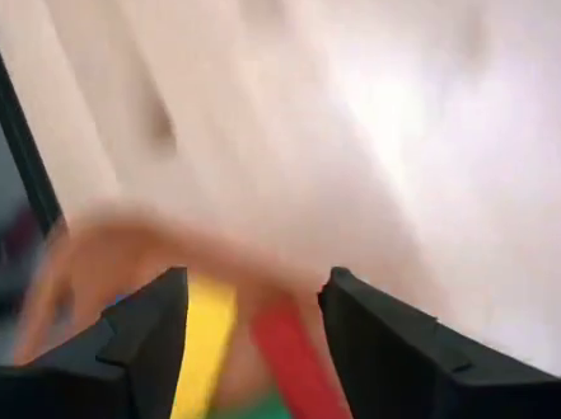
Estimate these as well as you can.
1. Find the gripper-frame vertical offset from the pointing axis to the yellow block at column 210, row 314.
It's 73 mm down in the gripper's frame.
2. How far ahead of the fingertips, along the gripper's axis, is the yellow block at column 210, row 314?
91 mm.
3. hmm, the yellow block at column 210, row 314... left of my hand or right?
The yellow block at column 210, row 314? left.
